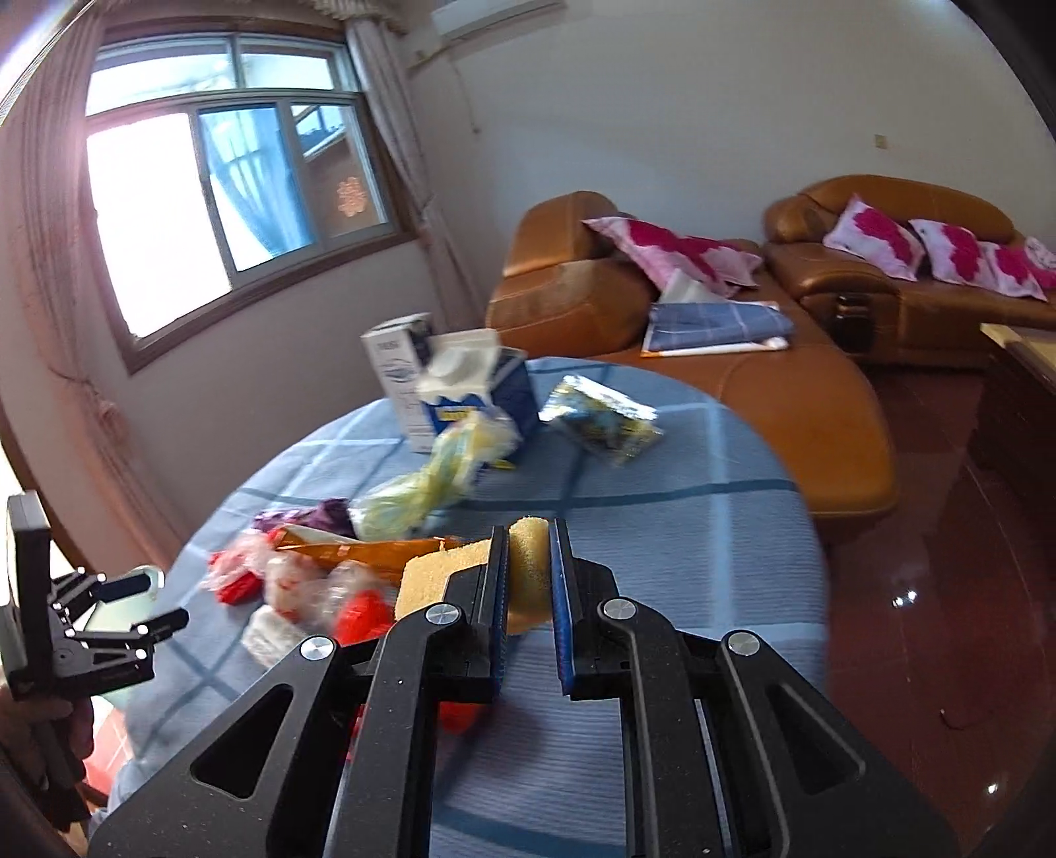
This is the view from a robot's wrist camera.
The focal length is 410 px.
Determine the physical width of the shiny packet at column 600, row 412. 5.8 cm
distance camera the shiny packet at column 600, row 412 33.7 cm
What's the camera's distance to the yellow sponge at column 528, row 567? 10.7 cm
